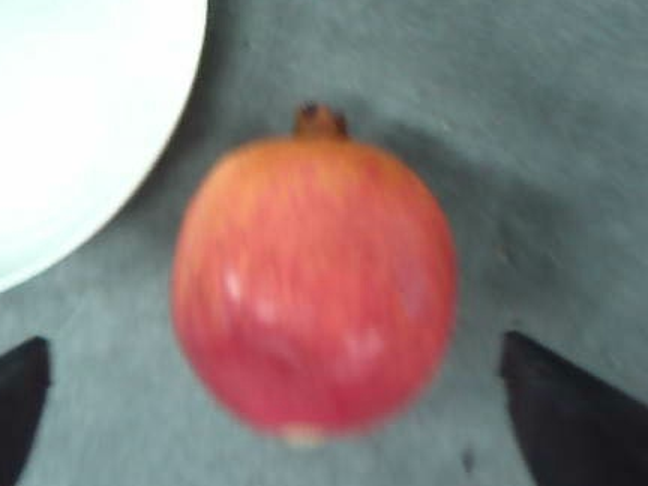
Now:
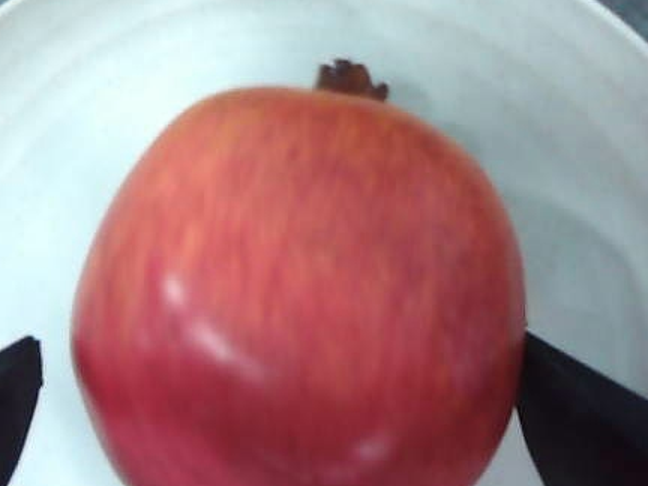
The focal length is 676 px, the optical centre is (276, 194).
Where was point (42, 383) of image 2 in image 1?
on the gripper
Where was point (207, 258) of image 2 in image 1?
moved
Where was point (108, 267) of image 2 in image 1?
moved
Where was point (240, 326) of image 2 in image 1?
moved
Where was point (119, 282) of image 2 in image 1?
moved
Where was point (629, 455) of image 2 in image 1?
on the gripper
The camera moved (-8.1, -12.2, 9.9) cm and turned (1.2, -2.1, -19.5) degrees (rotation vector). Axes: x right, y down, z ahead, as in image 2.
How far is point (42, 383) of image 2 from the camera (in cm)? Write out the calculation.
Same point in image 1: it moves with the camera, so can't triangulate
Depth ≈ 11.6 cm
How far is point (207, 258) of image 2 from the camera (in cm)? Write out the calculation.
Same point in image 1: it moved, so can't triangulate
Depth ≈ 9.1 cm
